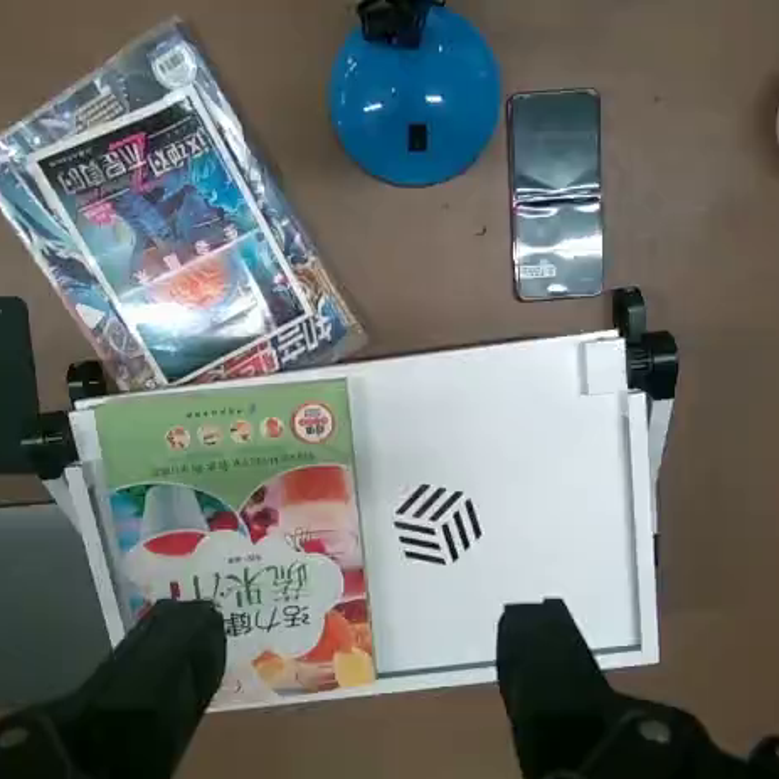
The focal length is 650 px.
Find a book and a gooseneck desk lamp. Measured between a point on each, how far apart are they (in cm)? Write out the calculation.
Book: pixel (233, 492), depth: about 46.9 cm
Gooseneck desk lamp: pixel (416, 76), depth: about 51.5 cm
Gap in the image plane: about 35.1 cm
Depth gap = 51.5 - 46.9 = 4.6 cm
Total distance = sqrt(gap in the image plane^2 + depth gap^2) = sqrt(35.1^2 + 4.6^2) = 35.4 cm
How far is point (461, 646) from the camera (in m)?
0.512
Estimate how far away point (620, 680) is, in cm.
64.3
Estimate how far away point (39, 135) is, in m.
0.534
